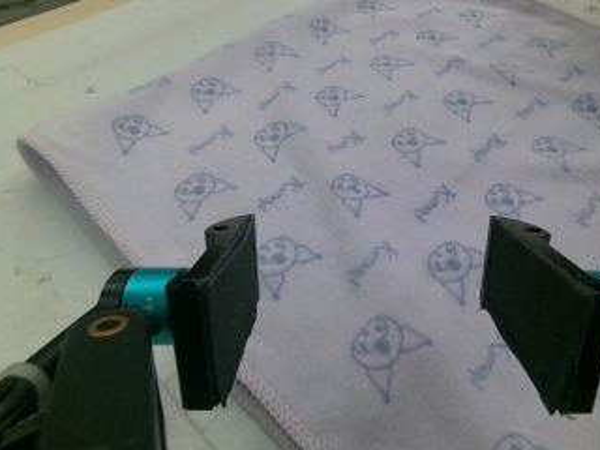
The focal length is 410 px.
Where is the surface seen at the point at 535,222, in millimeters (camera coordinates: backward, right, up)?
(-196, 119, 1)

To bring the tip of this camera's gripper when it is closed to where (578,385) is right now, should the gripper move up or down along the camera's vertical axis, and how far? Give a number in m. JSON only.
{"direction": "down", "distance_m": 0.021}

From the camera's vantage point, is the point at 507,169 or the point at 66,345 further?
the point at 507,169

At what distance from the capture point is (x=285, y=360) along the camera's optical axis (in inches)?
6.35

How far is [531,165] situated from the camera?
8.66 inches

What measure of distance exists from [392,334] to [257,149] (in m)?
0.13

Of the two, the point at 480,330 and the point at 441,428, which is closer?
the point at 441,428

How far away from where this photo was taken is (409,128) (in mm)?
242

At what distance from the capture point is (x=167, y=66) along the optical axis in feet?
0.95

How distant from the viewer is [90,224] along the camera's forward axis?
0.675ft

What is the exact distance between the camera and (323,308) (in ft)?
0.57

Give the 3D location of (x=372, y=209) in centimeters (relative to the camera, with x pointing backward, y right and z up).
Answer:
(-20.6, 3.7, 0.8)

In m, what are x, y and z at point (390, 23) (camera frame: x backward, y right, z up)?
(-0.319, 0.073, 0.161)

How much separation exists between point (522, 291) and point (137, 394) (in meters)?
0.08

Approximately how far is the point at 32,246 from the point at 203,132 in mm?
105

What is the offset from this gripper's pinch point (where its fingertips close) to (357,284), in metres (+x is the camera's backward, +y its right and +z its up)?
(-0.068, 0.007, -0.019)

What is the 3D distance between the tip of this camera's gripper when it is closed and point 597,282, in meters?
0.06

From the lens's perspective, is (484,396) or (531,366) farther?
(484,396)

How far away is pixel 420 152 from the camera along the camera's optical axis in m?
0.23

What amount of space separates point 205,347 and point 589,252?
0.19m

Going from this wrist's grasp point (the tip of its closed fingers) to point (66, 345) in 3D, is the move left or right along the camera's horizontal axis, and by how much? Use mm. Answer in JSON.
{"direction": "left", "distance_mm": 54}

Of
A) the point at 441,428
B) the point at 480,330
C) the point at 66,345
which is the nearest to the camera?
the point at 66,345

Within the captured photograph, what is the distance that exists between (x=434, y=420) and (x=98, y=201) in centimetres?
18.5

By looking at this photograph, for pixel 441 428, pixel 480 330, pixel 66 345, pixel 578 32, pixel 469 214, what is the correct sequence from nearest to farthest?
1. pixel 66 345
2. pixel 441 428
3. pixel 480 330
4. pixel 469 214
5. pixel 578 32

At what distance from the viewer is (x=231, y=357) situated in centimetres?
8.3

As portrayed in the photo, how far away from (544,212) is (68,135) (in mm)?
261

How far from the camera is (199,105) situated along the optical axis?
26.2 centimetres
